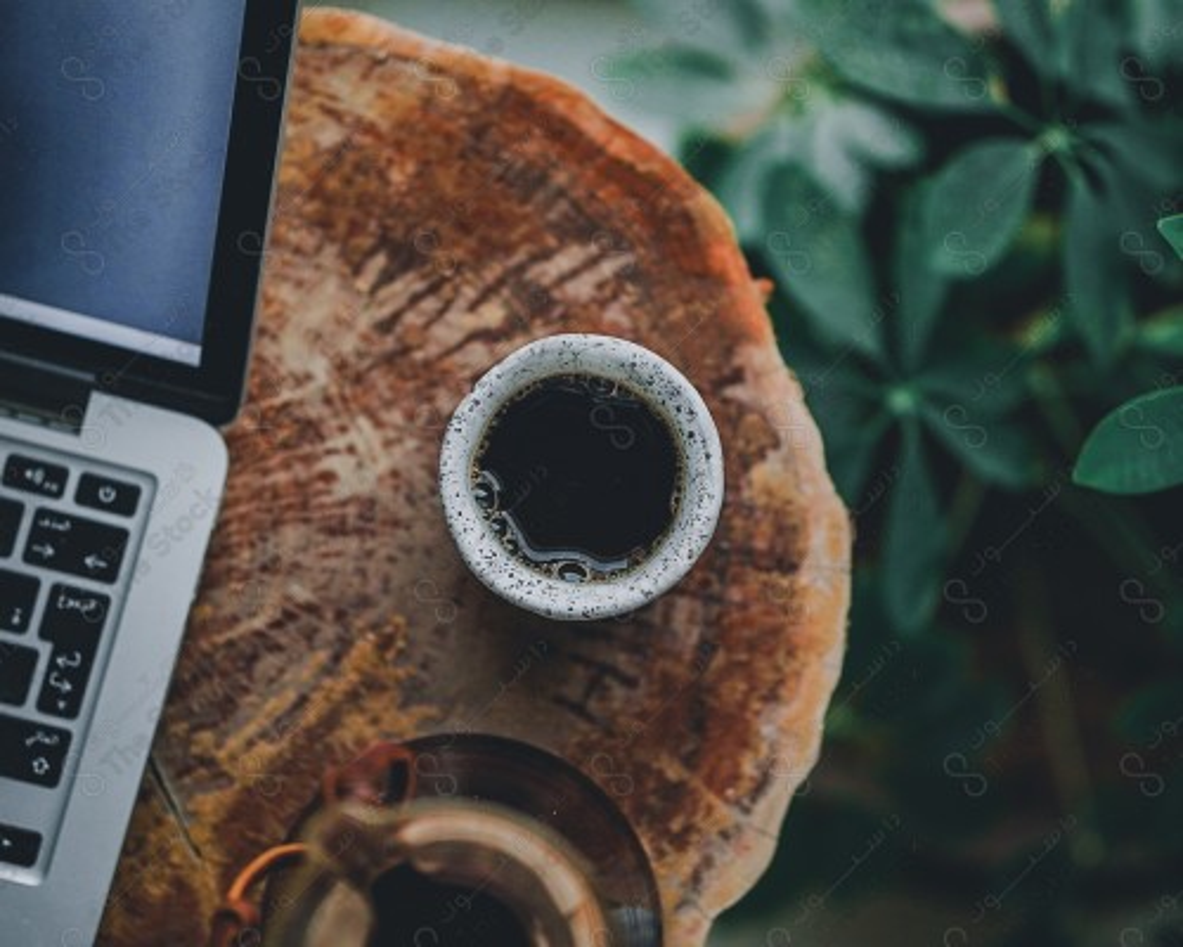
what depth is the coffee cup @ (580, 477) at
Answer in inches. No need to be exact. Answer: 22
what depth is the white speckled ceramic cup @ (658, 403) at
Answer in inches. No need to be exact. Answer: 21
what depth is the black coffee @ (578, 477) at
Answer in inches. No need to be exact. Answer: 22
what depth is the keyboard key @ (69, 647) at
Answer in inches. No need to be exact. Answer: 21
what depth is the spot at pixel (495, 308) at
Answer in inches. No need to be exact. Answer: 23
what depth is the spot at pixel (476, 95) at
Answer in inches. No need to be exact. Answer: 23
